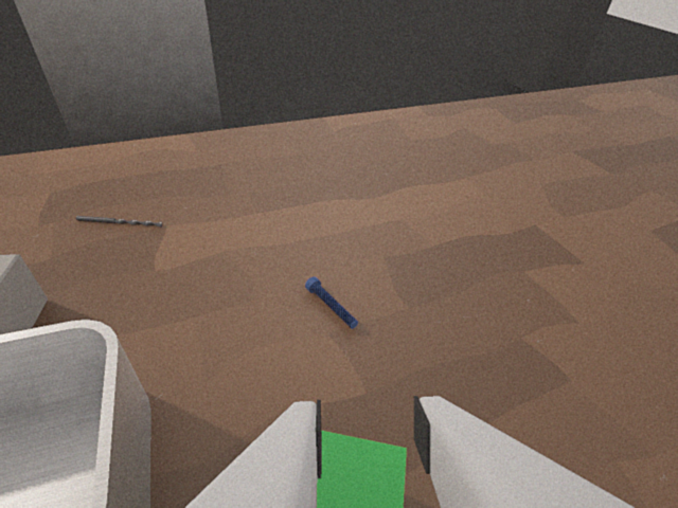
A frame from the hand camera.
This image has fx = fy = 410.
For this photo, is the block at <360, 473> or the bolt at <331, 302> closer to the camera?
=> The block.
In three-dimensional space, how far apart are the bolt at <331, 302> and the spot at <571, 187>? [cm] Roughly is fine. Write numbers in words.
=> Twenty-six centimetres.
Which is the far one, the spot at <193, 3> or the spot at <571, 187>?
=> The spot at <193, 3>.
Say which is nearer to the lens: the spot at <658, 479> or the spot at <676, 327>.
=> The spot at <658, 479>.
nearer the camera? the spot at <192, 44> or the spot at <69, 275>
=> The spot at <69, 275>.
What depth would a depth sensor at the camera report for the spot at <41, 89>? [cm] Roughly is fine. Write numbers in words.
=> Two hundred centimetres.
